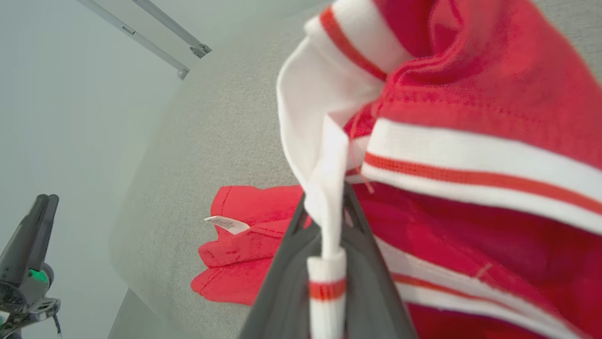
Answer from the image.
Find the distance between the surface at (65, 93) and the camera. Use centimetres. A rough figure will do. Write numbers in words.

eighty-two centimetres

Give me the range from the camera to the surface at (97, 84). Use centimetres. A rough figure will do. Write numbers in words.

eighty-seven centimetres

From the camera, how far is the surface at (120, 135)? Use centimetres. A rough figure will do. Write numbers in words.

ninety-one centimetres

Depth estimate for the surface at (187, 158), please. Use centimetres. A rough figure will do. Write numbers in words.

forty-seven centimetres

How far off is the surface at (107, 55) from whoever took this picture? Use centimetres. A rough figure will do. Write numbers in words.

ninety centimetres

